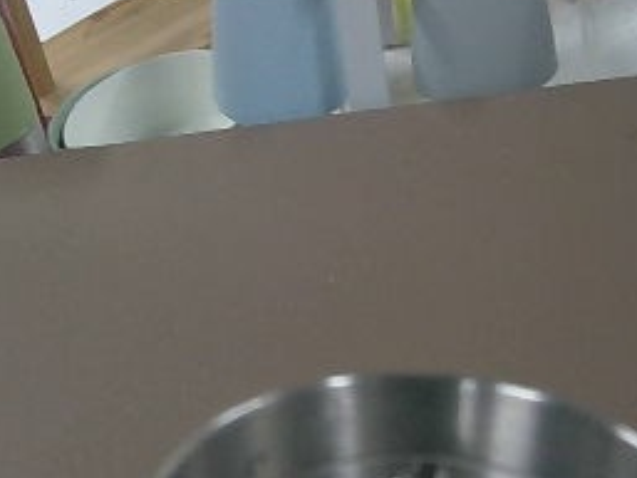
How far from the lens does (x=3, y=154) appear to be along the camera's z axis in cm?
60.4

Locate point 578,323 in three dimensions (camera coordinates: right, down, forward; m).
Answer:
(0.089, 0.029, 0.395)

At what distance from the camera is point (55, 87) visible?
809 mm

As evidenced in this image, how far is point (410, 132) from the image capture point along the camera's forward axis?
509 millimetres

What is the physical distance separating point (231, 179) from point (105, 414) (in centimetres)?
14.1

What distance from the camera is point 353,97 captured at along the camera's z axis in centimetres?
56.2

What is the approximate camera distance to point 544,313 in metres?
0.40

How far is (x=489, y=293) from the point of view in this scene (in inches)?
16.32

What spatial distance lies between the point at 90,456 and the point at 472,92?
27.2 cm

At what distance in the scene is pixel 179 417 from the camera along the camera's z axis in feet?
1.28

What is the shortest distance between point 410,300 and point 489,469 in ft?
0.65

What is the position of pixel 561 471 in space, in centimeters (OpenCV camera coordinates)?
(4.5, 4.3, 21.7)

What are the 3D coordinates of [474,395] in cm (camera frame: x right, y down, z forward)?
(3.0, 3.0, 22.2)

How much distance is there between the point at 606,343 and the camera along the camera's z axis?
0.39 meters

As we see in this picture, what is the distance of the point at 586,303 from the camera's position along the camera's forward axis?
0.40 m
